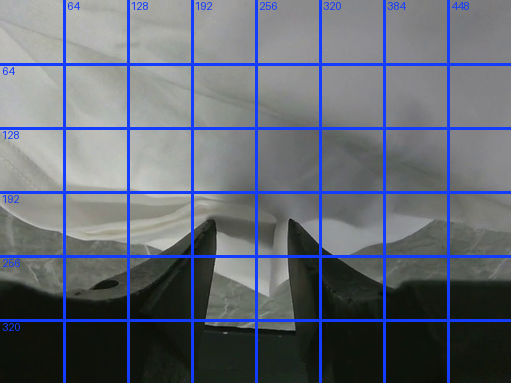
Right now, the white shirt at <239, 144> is 1.6 in from the gripper tips.
